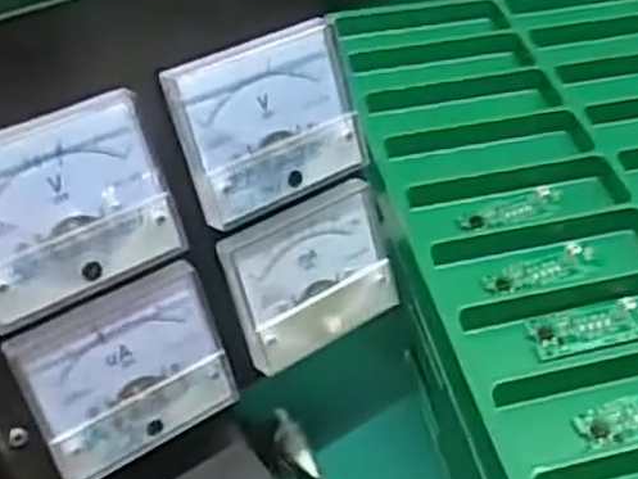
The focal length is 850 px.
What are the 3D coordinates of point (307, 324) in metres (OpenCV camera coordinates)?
(-0.004, 0.033, 0.334)

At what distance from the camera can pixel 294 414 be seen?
0.40 m

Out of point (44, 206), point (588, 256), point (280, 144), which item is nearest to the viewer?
point (44, 206)

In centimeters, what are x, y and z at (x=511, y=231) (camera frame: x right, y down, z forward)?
(9.6, -0.4, 42.1)

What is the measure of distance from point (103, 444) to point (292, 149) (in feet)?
0.39

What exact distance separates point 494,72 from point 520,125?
1.91 inches

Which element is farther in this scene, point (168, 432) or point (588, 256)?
point (588, 256)

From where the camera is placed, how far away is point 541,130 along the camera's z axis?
47.4 centimetres

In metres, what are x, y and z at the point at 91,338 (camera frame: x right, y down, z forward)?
(-0.075, 0.033, 0.294)

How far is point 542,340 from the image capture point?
37.1 centimetres

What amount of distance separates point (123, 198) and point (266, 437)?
0.520 feet

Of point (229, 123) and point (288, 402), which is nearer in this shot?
point (229, 123)

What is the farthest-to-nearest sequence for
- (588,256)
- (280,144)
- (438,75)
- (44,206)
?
(438,75) > (588,256) > (280,144) > (44,206)

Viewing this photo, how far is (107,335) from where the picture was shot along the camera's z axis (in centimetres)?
29.6

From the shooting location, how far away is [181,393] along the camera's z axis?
1.019 feet

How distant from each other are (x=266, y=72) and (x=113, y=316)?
0.323ft

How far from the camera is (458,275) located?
402 millimetres

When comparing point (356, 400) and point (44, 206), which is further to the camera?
point (356, 400)

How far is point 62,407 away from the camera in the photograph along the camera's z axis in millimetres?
294

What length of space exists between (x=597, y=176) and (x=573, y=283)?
0.275 feet

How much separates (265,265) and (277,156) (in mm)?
42

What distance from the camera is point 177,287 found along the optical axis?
306 mm

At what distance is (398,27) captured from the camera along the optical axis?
1.797 ft
